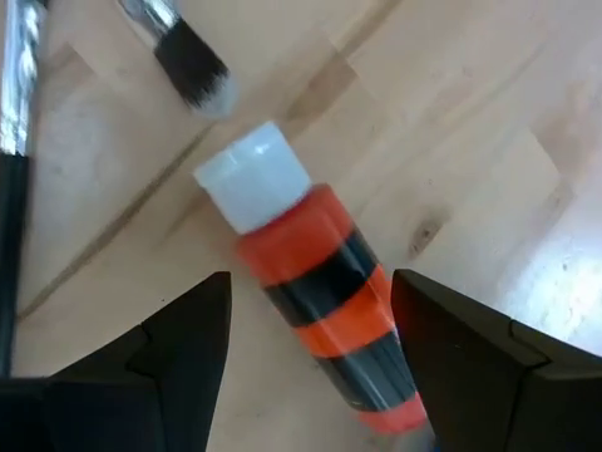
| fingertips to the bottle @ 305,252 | 1.2 cm |
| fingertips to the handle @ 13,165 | 8.9 cm |
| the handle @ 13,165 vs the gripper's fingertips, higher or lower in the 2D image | higher |
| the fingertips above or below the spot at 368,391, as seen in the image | above |
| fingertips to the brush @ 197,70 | 7.0 cm |
